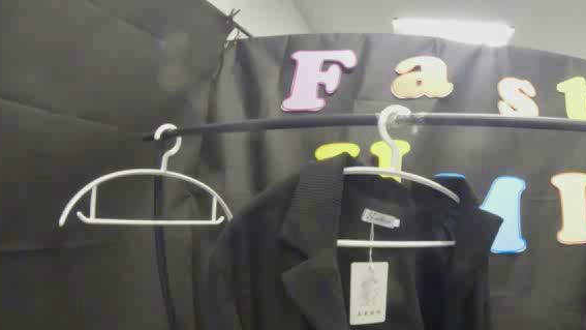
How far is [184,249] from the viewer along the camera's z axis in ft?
4.190

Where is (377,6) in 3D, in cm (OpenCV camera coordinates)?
(67.2, -175.8, 281.2)

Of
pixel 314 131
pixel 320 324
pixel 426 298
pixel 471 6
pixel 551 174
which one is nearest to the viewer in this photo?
pixel 320 324

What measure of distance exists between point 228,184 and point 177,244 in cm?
34.5

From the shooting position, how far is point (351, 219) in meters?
0.399

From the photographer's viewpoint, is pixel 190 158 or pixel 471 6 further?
pixel 471 6

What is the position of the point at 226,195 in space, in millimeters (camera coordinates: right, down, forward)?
(-267, 126, 1292)

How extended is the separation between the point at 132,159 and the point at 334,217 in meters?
0.965

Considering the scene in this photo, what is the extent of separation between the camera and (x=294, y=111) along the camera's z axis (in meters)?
1.324

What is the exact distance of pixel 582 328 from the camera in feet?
2.182

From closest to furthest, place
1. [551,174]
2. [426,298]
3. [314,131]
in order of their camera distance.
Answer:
[426,298], [551,174], [314,131]

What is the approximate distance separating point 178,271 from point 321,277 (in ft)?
3.638

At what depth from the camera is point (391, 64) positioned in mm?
1213

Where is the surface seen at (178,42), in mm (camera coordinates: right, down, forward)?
(-527, -569, 1257)

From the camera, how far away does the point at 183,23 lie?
1262 mm

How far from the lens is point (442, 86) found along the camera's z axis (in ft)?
3.659

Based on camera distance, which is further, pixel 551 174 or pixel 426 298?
pixel 551 174

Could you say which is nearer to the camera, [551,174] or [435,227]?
[435,227]

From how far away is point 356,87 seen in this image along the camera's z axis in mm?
1260

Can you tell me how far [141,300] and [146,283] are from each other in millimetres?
72

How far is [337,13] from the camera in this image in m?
3.050

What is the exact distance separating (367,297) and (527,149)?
2.881 ft

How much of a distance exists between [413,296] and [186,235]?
1.084m
